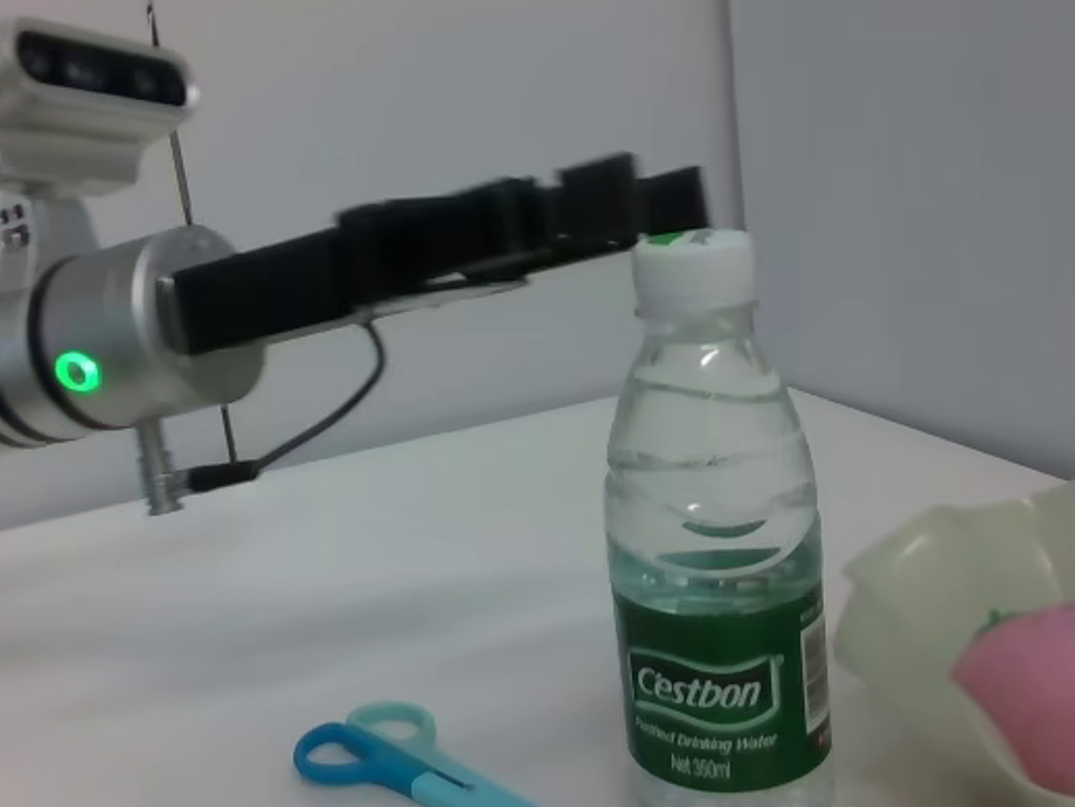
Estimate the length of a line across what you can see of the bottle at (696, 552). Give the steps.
Actual span ≈ 5.7 cm
Opposite edges: (610, 559), (820, 544)
Span in pixels = √((820 - 610)² + (559 - 544)²) = 211 px
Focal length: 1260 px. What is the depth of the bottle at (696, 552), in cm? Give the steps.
Distance = focal length · actual span / span in pixels = 1260 · 5.7 / 211 = 34.0 cm
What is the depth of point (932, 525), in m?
0.446
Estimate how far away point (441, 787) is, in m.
0.407
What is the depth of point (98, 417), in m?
0.405
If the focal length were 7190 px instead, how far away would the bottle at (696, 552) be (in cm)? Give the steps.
Distance = focal length · actual span / span in pixels = 7190 · 5.7 / 211 = 194.2 cm
